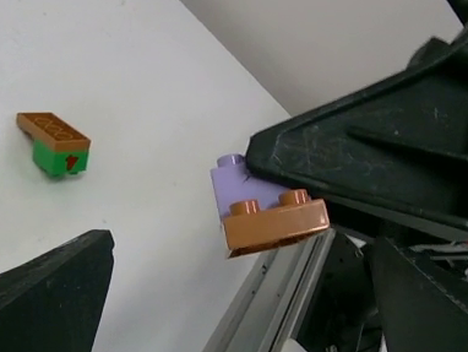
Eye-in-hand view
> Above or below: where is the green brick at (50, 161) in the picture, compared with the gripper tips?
In the picture, the green brick at (50, 161) is above the gripper tips.
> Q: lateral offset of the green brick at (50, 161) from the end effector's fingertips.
For the green brick at (50, 161): 16.1 centimetres to the left.
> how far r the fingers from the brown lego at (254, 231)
0.8 centimetres in a straight line.
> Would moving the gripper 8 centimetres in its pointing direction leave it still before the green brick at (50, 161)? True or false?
true
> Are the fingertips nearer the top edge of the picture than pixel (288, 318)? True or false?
True.
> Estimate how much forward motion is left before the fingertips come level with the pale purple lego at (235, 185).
2.1 centimetres more.
